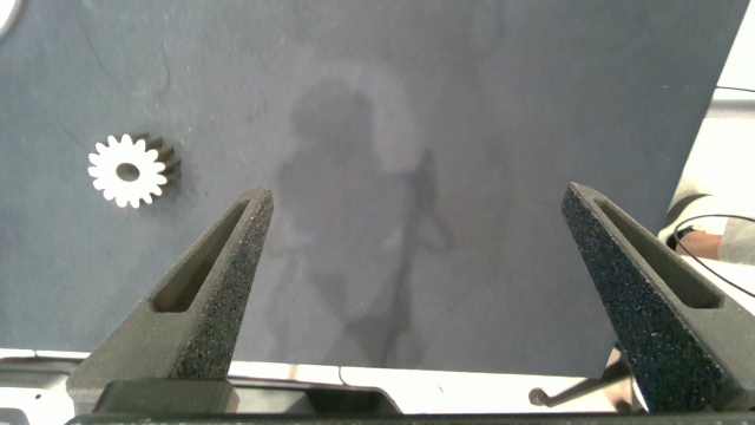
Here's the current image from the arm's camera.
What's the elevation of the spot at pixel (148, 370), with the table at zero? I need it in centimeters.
25.5 cm
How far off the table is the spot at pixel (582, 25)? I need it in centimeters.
0.0 cm
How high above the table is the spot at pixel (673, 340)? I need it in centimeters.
25.7 cm
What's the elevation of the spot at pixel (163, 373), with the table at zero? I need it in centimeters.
25.5 cm
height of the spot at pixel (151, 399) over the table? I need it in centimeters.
26.0 cm
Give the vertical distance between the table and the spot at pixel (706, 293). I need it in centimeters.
25.1 cm
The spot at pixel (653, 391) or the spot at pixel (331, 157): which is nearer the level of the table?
the spot at pixel (331, 157)
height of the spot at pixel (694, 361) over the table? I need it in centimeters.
26.3 cm
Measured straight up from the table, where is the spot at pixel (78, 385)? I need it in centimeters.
25.5 cm
